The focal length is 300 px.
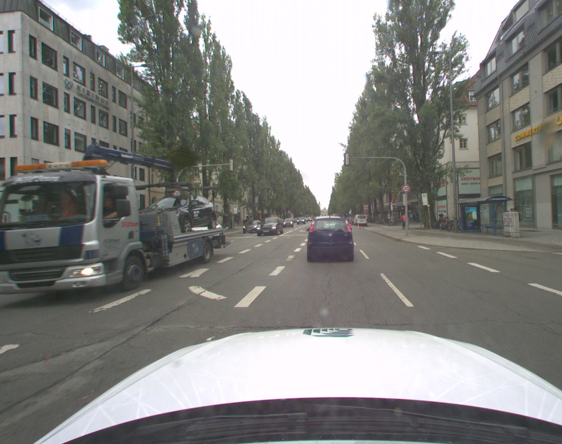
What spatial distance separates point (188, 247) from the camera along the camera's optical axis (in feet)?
33.2

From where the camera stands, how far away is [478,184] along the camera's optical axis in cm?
3827

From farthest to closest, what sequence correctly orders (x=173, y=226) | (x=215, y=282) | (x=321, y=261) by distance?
(x=321, y=261) → (x=173, y=226) → (x=215, y=282)

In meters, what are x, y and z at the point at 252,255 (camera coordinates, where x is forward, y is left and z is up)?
(13.55, 1.16, -1.43)

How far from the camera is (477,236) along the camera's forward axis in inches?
741

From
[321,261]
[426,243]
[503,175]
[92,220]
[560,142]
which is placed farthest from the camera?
[503,175]

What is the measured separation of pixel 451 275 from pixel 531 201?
78.3 ft

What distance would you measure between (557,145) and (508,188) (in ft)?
20.4

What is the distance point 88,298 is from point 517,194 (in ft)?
103

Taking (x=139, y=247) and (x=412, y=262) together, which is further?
(x=412, y=262)

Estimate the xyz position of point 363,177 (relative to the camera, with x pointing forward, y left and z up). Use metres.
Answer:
(60.58, -17.05, 9.04)

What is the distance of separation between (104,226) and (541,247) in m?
16.7

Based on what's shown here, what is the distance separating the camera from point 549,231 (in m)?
19.1

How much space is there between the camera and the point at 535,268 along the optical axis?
25.1 feet

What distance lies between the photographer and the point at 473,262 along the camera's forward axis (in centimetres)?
917

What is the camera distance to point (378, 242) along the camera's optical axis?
1747cm

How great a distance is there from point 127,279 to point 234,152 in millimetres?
44561

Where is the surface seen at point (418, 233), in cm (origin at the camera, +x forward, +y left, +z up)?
(2396, -1154, -94)

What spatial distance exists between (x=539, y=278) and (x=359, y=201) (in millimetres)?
65838

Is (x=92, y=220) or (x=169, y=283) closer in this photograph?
(x=92, y=220)

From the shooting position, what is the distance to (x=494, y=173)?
2894 cm

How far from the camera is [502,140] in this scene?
2656cm

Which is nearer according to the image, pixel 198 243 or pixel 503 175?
pixel 198 243
